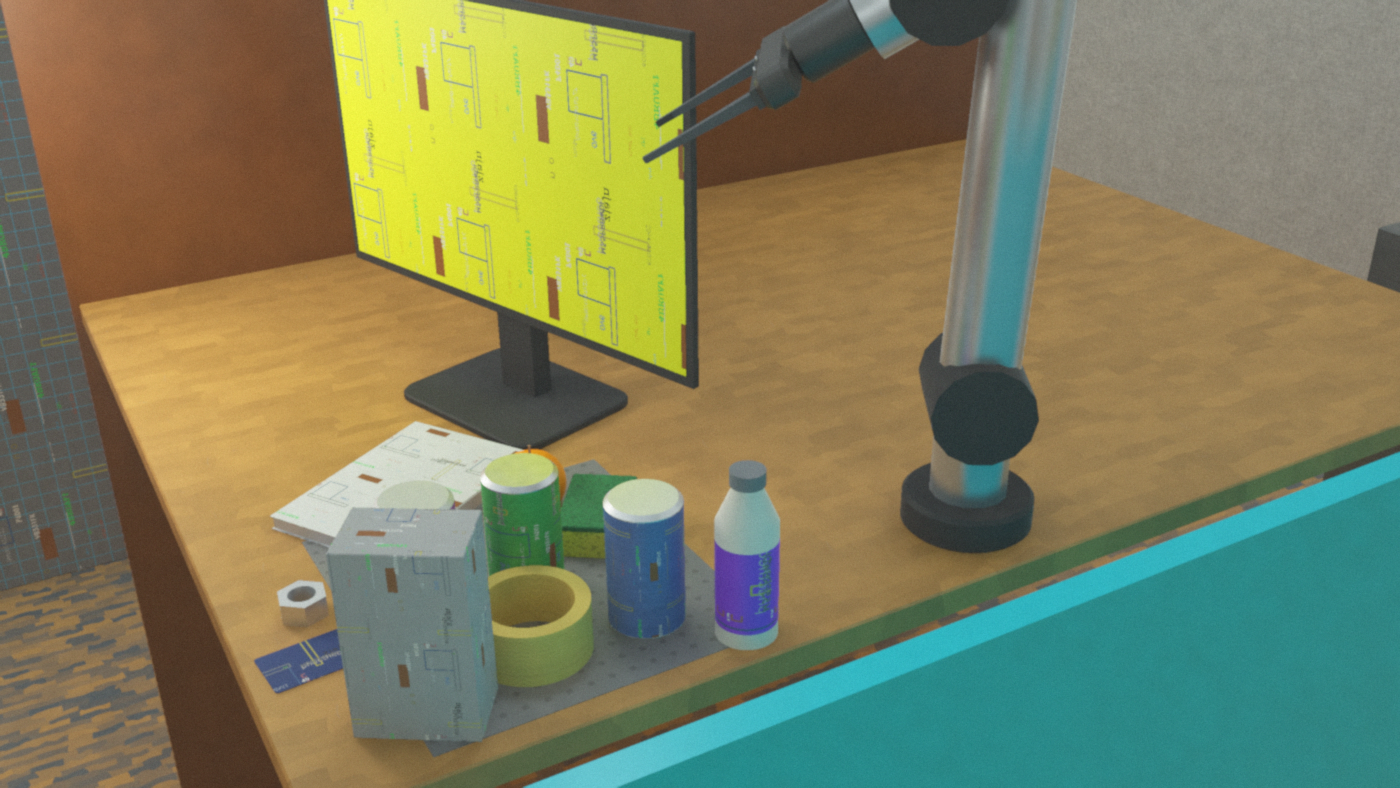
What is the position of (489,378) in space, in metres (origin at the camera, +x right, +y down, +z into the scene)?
(-0.243, -0.018, 1.587)

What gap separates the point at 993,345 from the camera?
3.933 feet

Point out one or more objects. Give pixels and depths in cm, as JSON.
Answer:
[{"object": "monitor", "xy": [526, 193], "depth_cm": 141.3}]

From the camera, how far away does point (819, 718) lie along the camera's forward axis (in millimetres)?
635

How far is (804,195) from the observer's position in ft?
7.239

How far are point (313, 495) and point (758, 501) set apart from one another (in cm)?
49.2

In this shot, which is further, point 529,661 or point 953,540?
point 953,540

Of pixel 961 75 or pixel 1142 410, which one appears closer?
pixel 1142 410

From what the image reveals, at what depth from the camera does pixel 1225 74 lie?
13.496ft

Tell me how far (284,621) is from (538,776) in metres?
1.227

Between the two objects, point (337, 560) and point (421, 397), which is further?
point (421, 397)

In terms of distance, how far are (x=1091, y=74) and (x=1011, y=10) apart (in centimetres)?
362.7

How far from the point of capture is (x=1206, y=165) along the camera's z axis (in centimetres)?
425.0

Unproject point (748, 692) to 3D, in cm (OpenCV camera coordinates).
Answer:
(8.8, 54.4, 250.7)

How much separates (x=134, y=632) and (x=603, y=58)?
190.8 cm

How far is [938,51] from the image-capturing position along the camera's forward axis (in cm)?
237.7

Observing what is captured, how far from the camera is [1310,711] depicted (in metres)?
0.871

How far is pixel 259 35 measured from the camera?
180.6 centimetres
